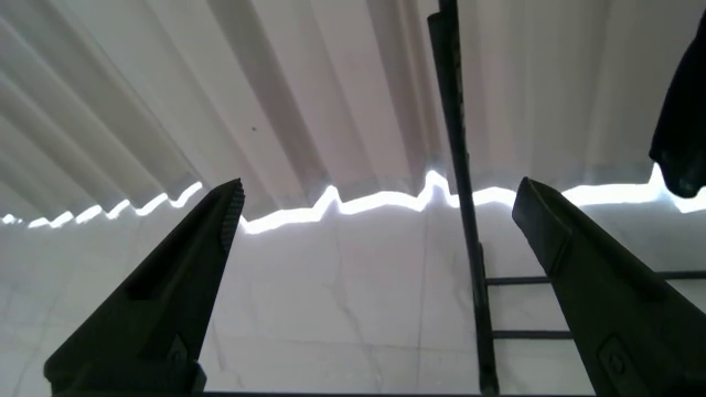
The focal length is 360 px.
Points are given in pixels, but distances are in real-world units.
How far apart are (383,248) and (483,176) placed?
360mm

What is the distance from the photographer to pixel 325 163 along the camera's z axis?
1085 mm

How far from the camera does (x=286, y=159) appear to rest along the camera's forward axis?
109.5cm

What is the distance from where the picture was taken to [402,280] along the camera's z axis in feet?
3.303

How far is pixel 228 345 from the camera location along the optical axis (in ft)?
3.337

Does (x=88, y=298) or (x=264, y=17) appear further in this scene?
(x=88, y=298)

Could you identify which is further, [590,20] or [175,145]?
[175,145]

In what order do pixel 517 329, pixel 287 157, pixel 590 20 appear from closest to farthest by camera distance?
pixel 590 20 → pixel 517 329 → pixel 287 157

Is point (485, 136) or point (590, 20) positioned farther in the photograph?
point (485, 136)

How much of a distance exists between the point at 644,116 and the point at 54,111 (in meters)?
1.698

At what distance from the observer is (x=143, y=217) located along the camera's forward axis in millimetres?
1511

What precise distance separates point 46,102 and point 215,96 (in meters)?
0.675

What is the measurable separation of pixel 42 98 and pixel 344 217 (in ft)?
3.482

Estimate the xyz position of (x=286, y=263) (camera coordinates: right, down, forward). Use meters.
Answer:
(-0.203, 0.208, 1.161)

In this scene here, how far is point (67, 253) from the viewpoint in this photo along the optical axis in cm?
150.5

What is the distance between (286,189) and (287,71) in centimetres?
40.0

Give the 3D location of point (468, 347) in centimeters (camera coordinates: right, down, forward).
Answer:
(28.1, 35.3, 84.4)

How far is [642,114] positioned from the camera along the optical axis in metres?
0.779

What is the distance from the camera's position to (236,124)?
101.1 centimetres

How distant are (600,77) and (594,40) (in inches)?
3.38

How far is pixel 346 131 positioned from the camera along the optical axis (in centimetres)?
100.4

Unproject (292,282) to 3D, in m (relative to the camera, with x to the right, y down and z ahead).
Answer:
(-0.174, 0.260, 1.108)

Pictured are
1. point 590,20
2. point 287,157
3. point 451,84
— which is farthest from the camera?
point 287,157
